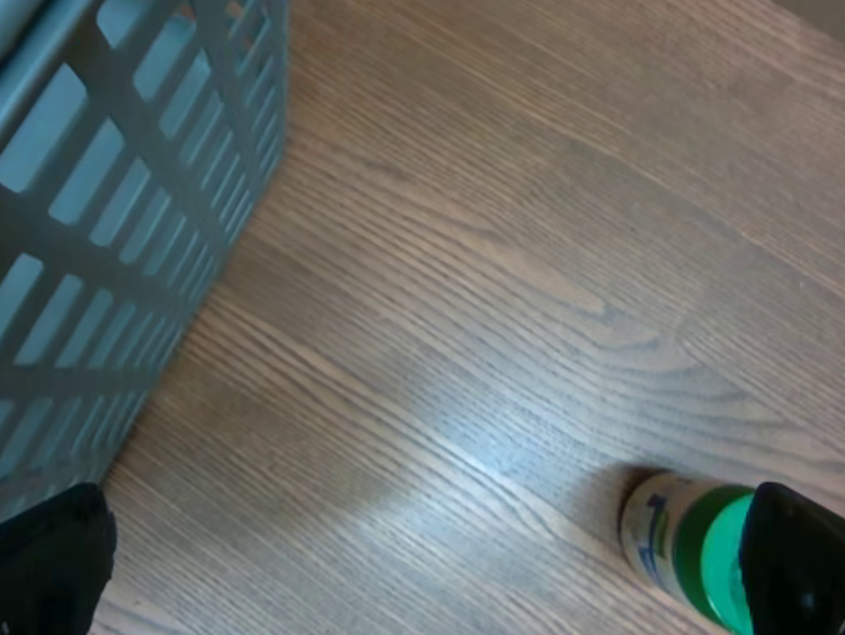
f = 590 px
To aim the TCP right at the grey slatted basket at pixel <35, 214>, is that up or down in the image? Reply in plain English.

Nudge it up.

Determine the left-right offset of the grey slatted basket at pixel <35, 214> from the fingertips. Reply in plain English.

I'd say 72 millimeters left.

Quick sanity check: is the green-lidded jar at pixel <682, 515> closer than 540 millimeters to the end effector tips?

Yes.

Camera-to-grey slatted basket at pixel <35, 214> range? Reply in plain English.

Looks like 116 millimeters.

